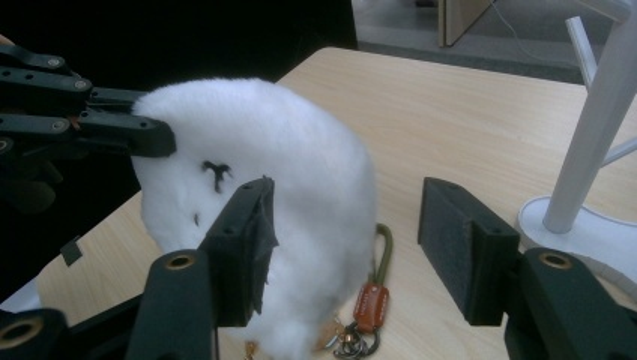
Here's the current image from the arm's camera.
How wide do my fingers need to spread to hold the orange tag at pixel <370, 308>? 2.3 cm
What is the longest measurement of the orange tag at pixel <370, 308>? 3.9 cm
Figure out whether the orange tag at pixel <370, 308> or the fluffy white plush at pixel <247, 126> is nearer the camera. The fluffy white plush
